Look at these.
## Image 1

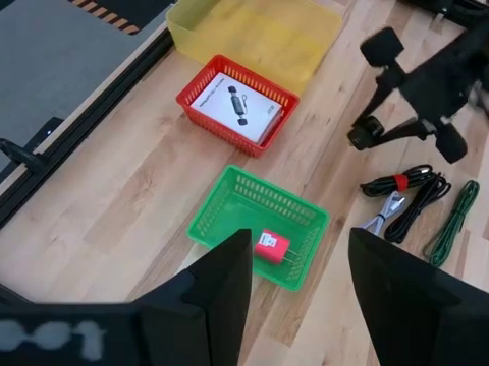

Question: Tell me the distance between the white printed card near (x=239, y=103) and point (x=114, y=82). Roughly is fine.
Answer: It comes to 0.20m.

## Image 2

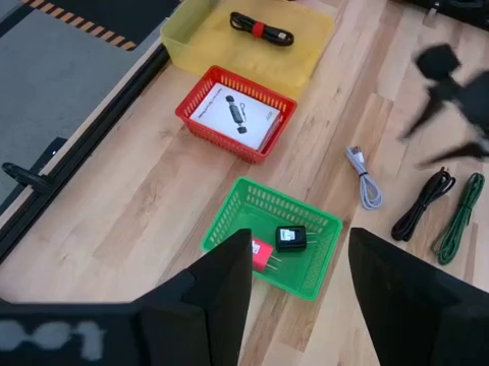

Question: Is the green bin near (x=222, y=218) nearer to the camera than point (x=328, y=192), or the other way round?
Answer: That would be the green bin near (x=222, y=218).

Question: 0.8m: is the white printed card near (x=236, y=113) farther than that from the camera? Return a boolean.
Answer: false

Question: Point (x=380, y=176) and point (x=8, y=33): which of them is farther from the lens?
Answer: I think point (x=8, y=33).

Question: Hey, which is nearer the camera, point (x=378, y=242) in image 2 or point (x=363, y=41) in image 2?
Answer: Point (x=378, y=242) in image 2 is nearer.

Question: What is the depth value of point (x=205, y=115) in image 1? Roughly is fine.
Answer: 0.49m, roughly.

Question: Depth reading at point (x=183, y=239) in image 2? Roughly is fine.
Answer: Somewhere near 0.47m.

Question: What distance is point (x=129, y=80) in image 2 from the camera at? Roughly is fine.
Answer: Somewhere near 0.57m.

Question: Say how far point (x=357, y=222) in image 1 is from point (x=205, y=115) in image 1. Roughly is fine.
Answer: Looks like 0.28m.

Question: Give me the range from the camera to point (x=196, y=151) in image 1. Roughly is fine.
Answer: Approximately 0.52m.

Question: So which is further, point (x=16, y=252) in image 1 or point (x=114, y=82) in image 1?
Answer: Point (x=114, y=82) in image 1.

